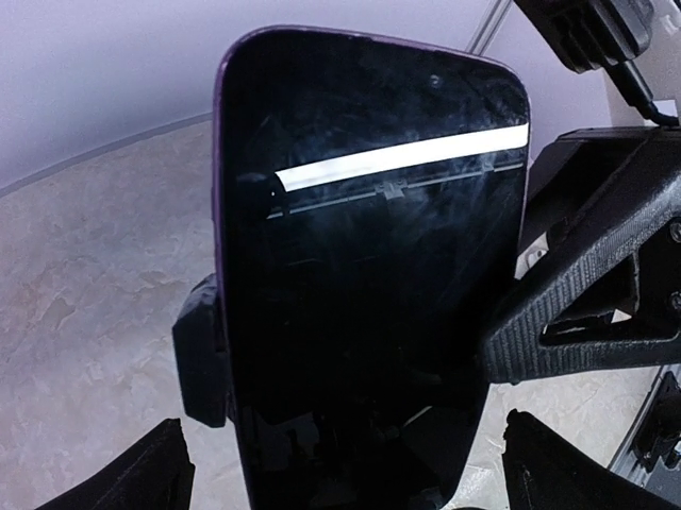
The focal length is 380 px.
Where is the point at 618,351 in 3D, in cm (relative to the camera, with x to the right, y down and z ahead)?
(7.1, 2.5, 7.6)

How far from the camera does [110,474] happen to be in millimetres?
61

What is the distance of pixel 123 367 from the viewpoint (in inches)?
11.96

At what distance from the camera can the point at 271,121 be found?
0.194 ft

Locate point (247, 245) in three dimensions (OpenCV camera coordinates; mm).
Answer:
(-16, -2, 64)

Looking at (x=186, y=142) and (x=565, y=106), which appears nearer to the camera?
(x=186, y=142)

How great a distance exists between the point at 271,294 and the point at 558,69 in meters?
0.766

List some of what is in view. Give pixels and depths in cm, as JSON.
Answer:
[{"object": "phone", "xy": [362, 267], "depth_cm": 7.2}]

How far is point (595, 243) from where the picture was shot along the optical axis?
6.7 centimetres

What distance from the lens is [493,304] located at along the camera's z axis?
0.274 ft

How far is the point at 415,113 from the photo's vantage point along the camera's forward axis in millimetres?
66

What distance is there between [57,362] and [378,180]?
1.230 feet

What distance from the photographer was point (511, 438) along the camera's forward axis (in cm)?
8.9

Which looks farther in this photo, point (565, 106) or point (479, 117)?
point (565, 106)

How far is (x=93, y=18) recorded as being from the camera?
0.939 feet

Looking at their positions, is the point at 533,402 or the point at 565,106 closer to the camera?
the point at 533,402

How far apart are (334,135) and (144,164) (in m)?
0.443

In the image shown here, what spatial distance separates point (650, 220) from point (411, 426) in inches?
2.94
